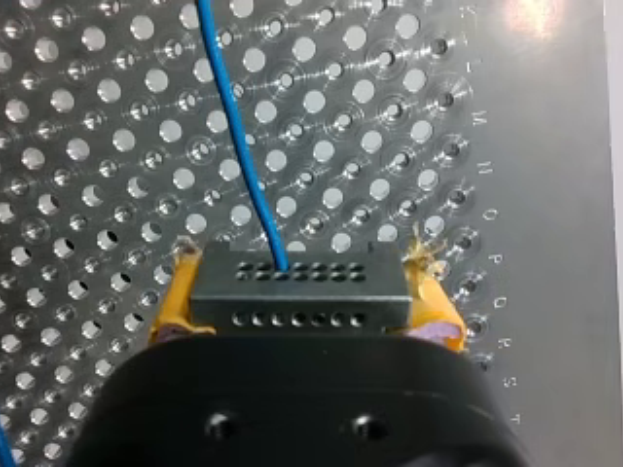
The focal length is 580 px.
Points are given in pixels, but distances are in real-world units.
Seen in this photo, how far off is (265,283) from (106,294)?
164mm

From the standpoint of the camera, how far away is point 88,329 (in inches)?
10.56

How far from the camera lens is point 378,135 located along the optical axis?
0.780 ft

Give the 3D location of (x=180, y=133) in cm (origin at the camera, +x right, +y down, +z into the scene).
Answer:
(-5.4, -4.1, 24.0)

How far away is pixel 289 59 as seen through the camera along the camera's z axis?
9.06 inches

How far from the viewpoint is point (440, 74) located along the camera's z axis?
0.230 metres

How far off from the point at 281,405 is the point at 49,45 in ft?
0.689

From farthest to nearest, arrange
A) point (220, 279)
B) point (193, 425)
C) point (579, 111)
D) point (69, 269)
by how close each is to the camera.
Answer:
point (69, 269)
point (579, 111)
point (220, 279)
point (193, 425)

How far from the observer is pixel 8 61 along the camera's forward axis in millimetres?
234

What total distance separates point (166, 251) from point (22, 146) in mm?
74

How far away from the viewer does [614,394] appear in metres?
0.270

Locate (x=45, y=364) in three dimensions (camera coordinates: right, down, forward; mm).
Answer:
(-126, 62, 273)

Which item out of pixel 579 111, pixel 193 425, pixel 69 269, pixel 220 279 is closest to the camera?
pixel 193 425

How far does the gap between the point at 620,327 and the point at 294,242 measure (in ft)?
0.485

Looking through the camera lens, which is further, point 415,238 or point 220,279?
point 415,238

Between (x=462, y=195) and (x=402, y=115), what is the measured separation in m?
0.042

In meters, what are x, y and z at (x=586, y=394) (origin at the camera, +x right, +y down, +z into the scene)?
(0.126, 0.074, 0.270)

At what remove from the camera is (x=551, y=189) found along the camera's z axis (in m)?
0.243

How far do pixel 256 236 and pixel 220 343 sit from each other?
0.167 metres

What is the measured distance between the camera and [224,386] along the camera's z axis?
7.8 centimetres

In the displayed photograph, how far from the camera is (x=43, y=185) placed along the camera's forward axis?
9.76 inches

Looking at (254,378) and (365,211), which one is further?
(365,211)

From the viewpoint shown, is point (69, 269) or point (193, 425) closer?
point (193, 425)
